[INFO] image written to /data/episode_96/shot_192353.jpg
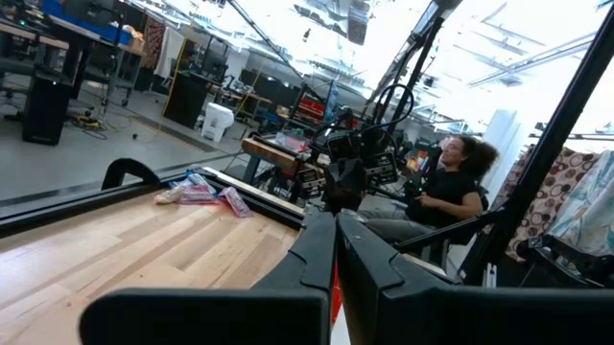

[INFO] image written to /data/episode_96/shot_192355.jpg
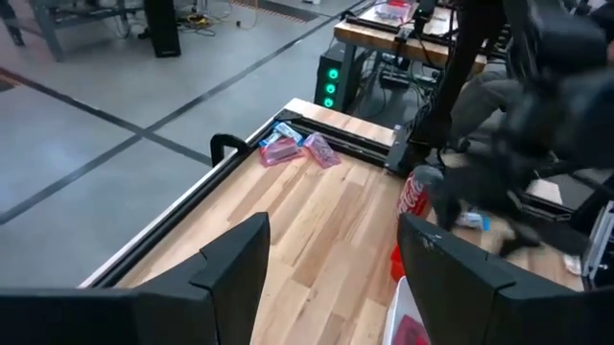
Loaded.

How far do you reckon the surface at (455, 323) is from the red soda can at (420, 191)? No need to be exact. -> 0.5 metres
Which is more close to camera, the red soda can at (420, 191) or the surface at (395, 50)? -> The red soda can at (420, 191)
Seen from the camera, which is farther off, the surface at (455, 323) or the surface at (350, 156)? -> The surface at (350, 156)
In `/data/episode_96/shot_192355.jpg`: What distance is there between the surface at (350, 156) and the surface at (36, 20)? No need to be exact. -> 3.5 metres
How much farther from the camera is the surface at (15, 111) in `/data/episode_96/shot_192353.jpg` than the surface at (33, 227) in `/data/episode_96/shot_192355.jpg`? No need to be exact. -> 1.6 metres
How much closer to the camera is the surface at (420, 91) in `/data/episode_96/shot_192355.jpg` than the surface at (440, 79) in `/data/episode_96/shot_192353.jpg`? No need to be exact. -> 1.9 metres
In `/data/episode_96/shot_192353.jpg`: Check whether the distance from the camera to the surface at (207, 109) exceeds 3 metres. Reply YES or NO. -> YES
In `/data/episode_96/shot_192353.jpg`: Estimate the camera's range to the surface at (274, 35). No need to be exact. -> 5.0 metres
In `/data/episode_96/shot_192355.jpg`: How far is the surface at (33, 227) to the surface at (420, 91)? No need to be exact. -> 2.8 metres
